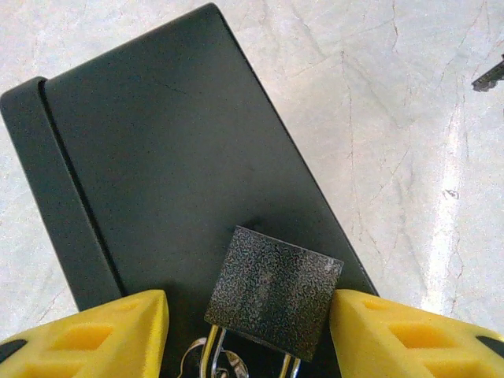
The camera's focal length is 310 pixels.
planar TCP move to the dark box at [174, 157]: Left by 3 centimetres / up by 4 centimetres.
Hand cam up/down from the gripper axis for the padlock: Up.
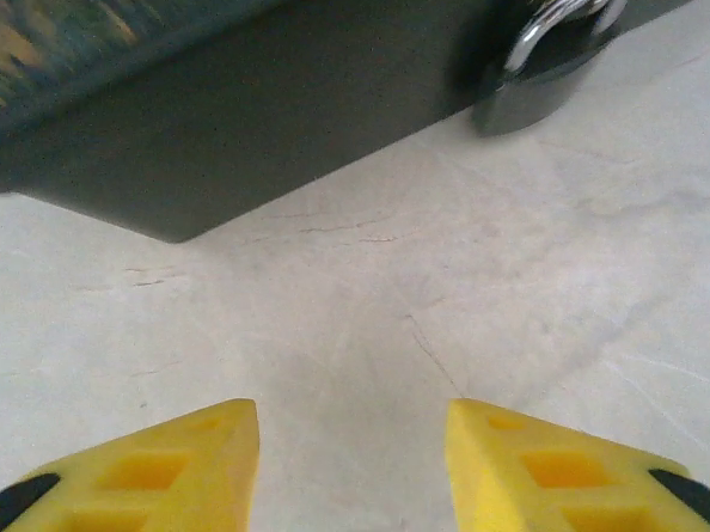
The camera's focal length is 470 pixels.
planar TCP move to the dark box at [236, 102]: Left by 2 centimetres / up by 6 centimetres.
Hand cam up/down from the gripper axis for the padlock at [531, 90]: Up.
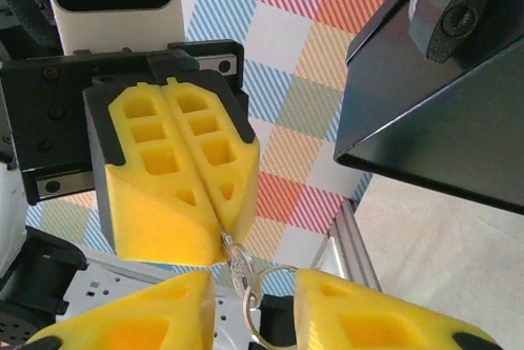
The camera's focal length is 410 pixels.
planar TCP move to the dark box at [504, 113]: Right by 10 centimetres / up by 1 centimetre.
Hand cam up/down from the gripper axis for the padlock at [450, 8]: Up.
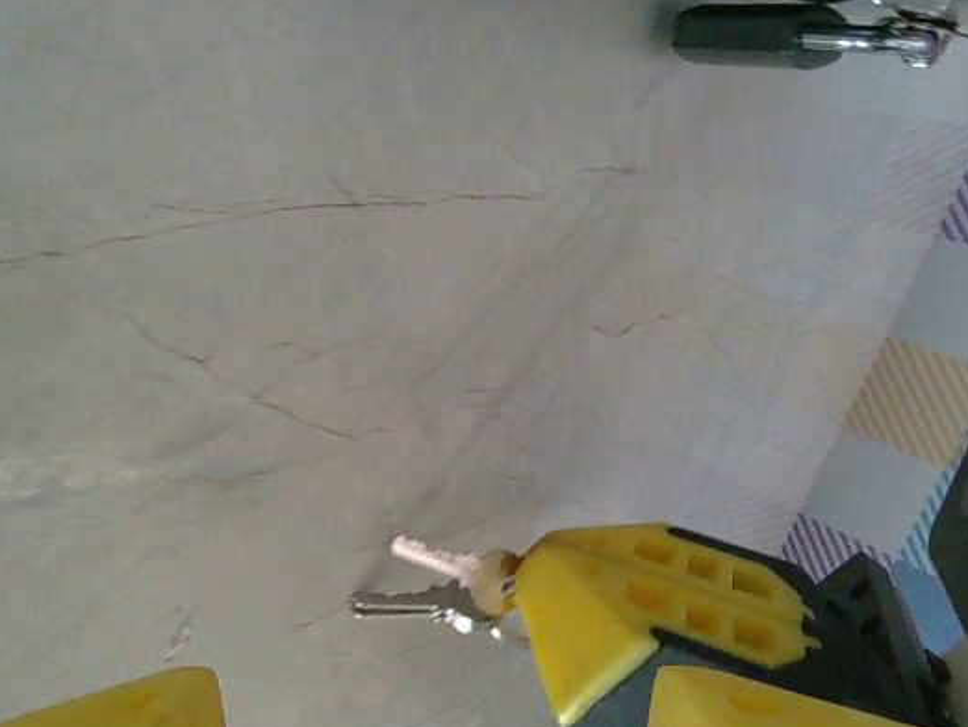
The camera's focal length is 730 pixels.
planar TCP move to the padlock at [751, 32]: Right by 7 centimetres / up by 8 centimetres.
